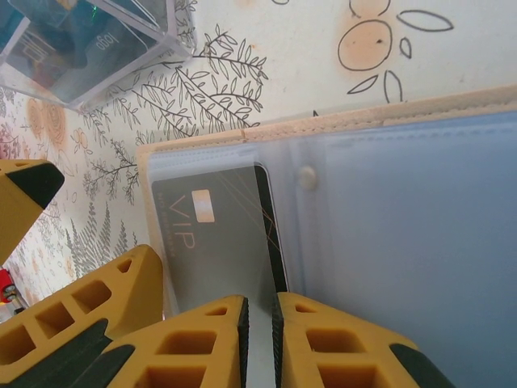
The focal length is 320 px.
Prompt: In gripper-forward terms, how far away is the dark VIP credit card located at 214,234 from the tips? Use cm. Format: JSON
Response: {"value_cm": 2.1}

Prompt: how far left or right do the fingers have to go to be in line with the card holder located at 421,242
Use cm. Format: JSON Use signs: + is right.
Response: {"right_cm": 3.4}

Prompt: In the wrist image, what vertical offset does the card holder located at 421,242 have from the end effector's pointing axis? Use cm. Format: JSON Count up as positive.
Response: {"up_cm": 3.2}

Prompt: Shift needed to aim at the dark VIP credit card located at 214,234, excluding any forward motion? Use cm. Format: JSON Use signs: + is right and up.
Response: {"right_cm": -1.6, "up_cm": 1.3}

